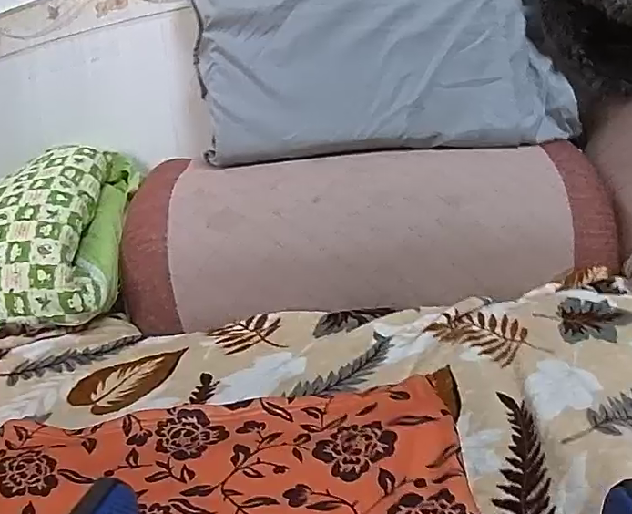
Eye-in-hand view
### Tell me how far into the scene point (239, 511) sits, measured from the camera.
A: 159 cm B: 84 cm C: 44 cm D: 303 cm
C: 44 cm

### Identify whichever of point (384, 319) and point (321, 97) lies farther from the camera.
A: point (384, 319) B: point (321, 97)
B: point (321, 97)

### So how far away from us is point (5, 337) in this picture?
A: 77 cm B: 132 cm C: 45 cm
A: 77 cm

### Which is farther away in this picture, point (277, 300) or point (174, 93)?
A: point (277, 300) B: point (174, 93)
B: point (174, 93)

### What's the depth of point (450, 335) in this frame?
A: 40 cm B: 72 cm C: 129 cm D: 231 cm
B: 72 cm

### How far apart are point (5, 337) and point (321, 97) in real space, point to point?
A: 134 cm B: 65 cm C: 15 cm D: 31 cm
B: 65 cm

